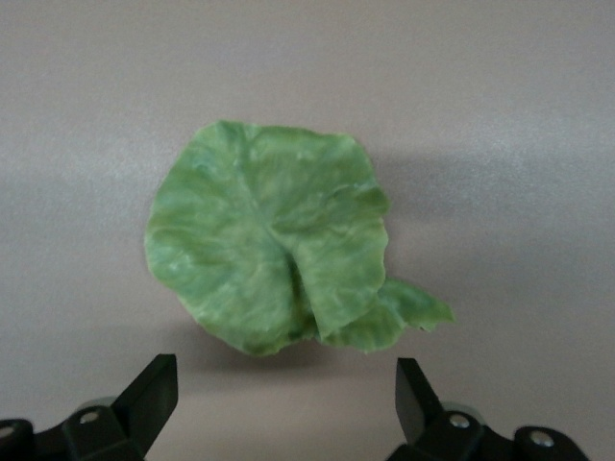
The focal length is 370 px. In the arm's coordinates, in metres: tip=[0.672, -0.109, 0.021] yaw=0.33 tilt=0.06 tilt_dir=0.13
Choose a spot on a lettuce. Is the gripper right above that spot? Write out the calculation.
Lettuce: at (265, 234)
Going straight down, the gripper lands at: (287, 350)
Offset right in the image: about -0.009 m
Offset up in the image: about 0.061 m
Image right, in the arm's axes = (cos(yaw), sin(yaw)) = (cos(0.33), sin(0.33)) = (0.946, 0.324)
Image up, in the arm's axes = (-sin(yaw), cos(yaw)) = (-0.324, 0.946)
Move = offset right * image right + offset up * image up = -0.009 * (0.946, 0.324) + 0.061 * (-0.324, 0.946) = (-0.028, 0.055) m
New position = tip + move = (0.672, -0.109) + (-0.028, 0.055) = (0.644, -0.054) m
Distance to move = sqrt((-0.028)^2 + 0.055^2) = 0.062 m
Lined up (within 0.02 m)? 0.062 >= 0.02, so no
